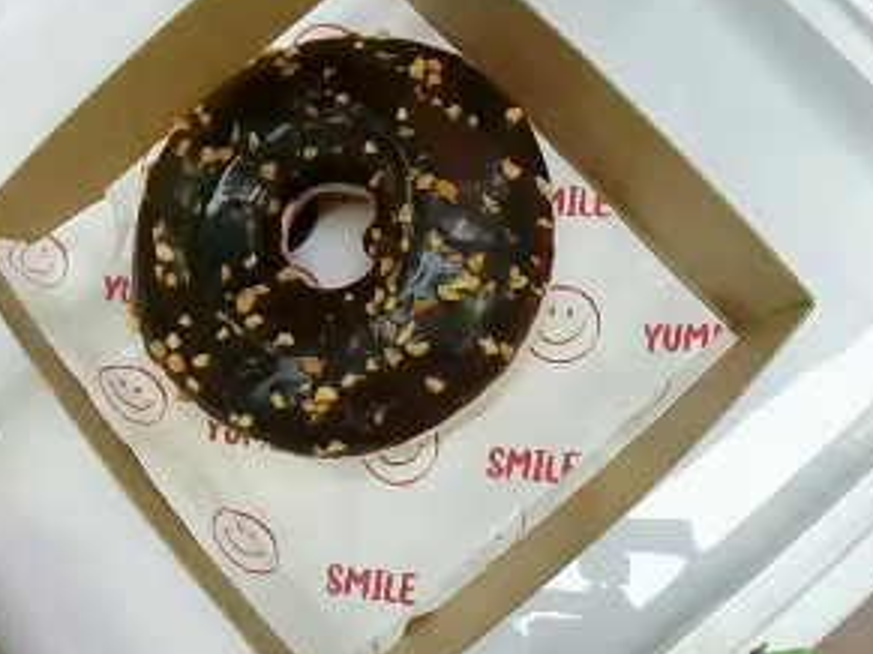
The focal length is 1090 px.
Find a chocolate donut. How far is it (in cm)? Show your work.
Location: (391, 121)
Edges: (136, 246), (550, 246)
Span in pixels = 550 - 136 = 414 px
Actual span: about 8.8 cm
Depth = focal length * actual span / span in pixels = 1090 * 8.8 / 414 = 23.2 cm
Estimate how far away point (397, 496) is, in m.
0.239
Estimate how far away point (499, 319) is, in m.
0.210
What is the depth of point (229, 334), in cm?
21.7
